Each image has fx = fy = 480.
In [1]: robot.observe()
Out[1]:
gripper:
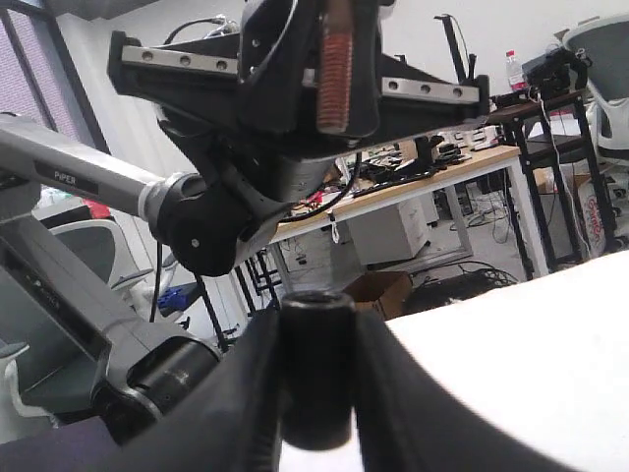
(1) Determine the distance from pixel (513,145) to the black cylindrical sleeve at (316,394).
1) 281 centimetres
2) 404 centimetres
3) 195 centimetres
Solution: 3)
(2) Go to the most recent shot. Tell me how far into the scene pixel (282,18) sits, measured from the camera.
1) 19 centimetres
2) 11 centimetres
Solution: 1)
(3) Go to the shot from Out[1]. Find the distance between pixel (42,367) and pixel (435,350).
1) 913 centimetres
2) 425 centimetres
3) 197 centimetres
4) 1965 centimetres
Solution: 3)
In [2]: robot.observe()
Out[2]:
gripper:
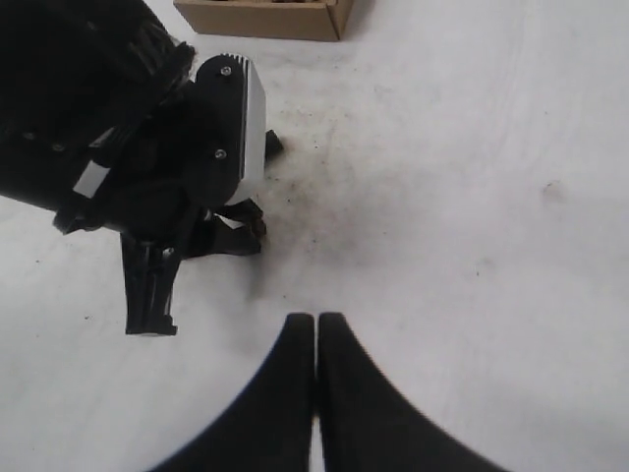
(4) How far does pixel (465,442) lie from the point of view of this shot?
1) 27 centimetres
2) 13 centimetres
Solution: 1)
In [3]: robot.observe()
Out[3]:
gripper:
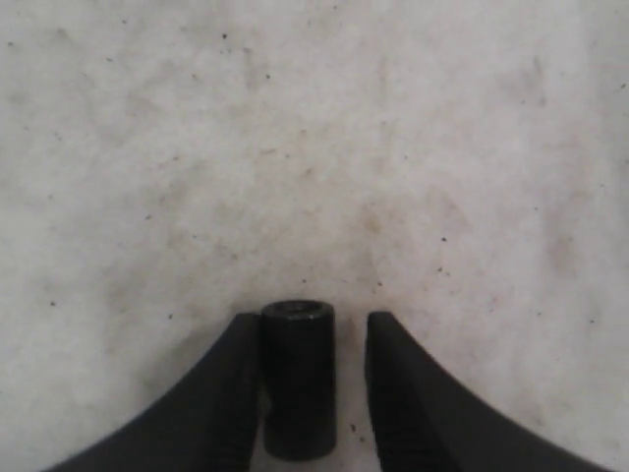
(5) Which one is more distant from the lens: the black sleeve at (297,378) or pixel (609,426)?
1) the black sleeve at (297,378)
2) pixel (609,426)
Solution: 2)
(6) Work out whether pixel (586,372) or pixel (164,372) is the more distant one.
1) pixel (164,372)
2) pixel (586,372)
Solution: 2)
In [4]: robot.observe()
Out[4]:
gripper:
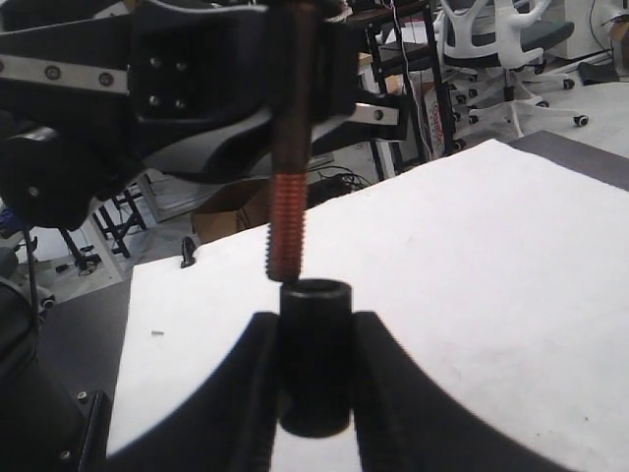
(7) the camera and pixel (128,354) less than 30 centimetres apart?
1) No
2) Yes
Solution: 1)
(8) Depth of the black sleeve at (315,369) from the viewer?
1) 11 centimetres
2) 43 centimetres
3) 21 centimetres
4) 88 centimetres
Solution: 1)
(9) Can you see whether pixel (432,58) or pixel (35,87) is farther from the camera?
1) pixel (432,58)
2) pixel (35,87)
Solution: 1)
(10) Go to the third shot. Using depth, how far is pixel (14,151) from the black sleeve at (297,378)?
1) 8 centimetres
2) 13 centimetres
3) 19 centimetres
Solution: 1)
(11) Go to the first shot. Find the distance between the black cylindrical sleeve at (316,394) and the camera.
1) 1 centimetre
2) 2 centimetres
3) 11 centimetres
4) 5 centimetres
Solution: 3)
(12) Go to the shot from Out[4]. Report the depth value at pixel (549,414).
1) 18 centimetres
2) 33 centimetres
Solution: 2)
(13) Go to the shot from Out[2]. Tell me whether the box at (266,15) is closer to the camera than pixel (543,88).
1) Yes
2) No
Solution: 2)
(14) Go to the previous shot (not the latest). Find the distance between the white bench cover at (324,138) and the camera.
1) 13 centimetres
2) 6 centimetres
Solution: 1)
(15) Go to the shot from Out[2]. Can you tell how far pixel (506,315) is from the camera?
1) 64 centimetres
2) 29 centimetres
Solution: 2)
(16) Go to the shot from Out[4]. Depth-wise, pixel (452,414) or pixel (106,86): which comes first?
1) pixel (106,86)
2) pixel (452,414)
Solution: 2)
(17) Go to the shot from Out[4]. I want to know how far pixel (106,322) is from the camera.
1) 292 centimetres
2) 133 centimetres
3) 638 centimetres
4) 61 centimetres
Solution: 4)
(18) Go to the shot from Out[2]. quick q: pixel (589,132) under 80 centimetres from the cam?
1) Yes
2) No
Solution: 1)
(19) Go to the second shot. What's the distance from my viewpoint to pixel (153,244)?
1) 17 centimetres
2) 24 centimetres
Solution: 2)
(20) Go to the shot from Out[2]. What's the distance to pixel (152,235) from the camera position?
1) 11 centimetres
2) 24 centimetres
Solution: 2)
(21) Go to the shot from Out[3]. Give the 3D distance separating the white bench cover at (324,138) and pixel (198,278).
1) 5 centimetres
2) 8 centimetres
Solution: 1)
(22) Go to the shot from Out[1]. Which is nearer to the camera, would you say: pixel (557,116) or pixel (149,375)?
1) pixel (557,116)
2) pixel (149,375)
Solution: 2)
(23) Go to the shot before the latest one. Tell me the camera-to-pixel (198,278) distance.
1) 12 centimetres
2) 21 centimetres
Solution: 1)
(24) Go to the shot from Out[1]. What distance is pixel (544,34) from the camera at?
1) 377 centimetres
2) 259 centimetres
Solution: 1)
